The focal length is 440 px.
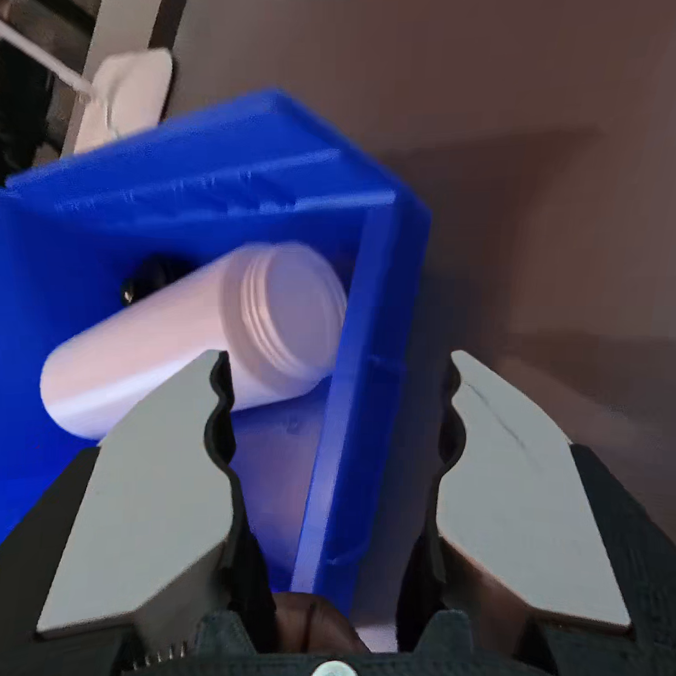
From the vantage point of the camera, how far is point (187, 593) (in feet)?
0.200

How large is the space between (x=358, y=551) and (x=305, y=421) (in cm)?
7.9

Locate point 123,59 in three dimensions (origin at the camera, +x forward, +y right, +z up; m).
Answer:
(0.454, -0.204, 0.256)

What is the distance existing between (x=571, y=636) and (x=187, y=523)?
5.9 cm

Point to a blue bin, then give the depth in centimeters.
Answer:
(177, 196), 22.5 centimeters

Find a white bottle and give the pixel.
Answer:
[177, 344]

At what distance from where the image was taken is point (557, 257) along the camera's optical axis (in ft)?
0.579

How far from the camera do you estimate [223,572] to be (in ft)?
0.214

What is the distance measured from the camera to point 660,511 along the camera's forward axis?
0.452 feet

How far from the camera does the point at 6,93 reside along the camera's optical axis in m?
1.600

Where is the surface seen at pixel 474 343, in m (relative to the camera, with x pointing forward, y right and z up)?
(0.189, 0.058, -0.005)

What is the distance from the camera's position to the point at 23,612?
0.057 m

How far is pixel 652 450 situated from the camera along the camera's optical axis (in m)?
0.143

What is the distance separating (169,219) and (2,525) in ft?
0.688

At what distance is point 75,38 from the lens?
2.658 metres
